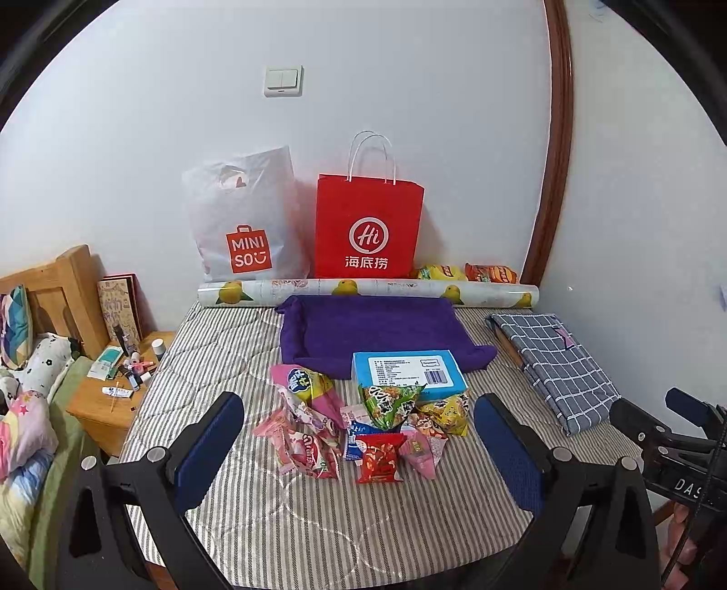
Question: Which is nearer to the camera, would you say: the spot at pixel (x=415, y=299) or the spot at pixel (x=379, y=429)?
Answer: the spot at pixel (x=379, y=429)

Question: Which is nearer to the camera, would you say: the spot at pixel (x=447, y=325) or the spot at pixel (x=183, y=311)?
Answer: the spot at pixel (x=447, y=325)

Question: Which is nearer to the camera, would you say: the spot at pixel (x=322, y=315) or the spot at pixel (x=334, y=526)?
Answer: the spot at pixel (x=334, y=526)

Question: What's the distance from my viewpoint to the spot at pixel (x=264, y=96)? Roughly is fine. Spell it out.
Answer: forty-seven centimetres

